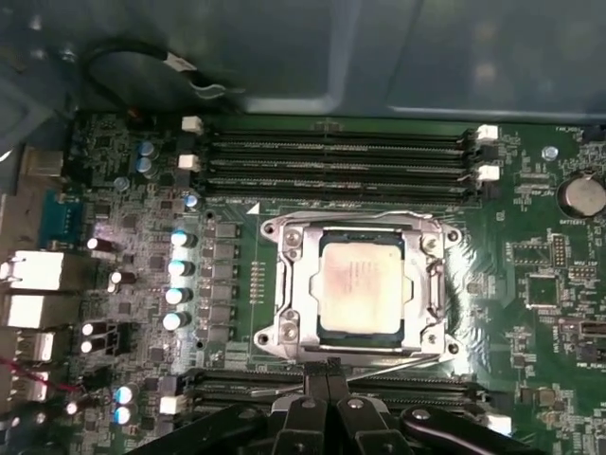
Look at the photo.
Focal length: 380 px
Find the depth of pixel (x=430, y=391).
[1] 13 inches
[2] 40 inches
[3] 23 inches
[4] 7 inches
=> [4]
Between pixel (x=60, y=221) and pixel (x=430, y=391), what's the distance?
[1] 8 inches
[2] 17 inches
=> [1]
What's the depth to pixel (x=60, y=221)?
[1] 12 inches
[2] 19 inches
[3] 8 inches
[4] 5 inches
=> [3]
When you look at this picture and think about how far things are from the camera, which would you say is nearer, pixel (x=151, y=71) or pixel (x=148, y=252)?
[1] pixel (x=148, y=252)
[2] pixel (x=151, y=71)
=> [2]
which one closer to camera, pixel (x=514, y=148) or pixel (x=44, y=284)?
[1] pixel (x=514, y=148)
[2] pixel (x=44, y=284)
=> [2]
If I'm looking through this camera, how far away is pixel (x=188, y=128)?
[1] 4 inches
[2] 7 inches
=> [2]
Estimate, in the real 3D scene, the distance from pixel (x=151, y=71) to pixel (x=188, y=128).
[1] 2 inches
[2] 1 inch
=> [2]
